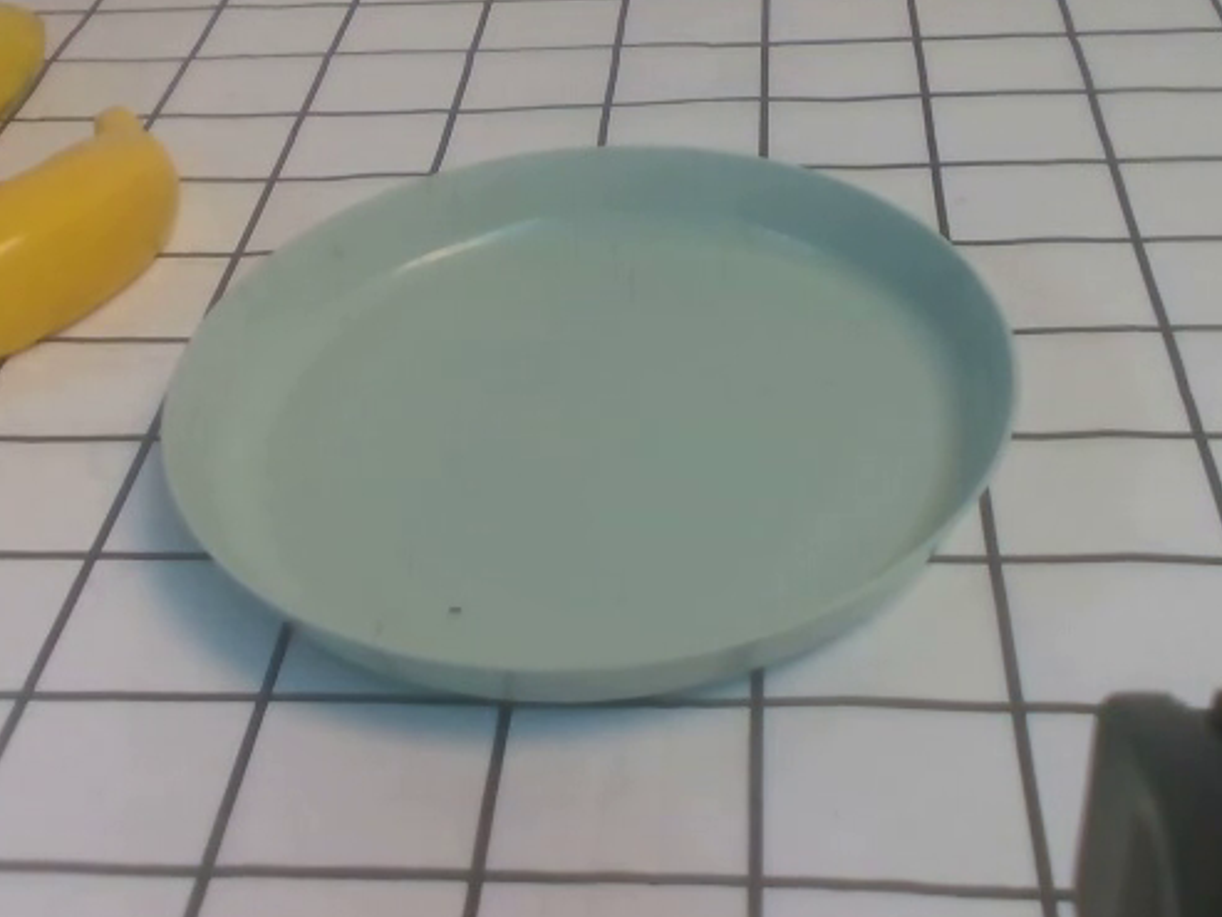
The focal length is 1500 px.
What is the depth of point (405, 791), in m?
0.295
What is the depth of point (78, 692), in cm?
32.0
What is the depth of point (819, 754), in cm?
29.4
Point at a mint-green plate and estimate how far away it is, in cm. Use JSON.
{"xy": [566, 425], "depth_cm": 36.8}
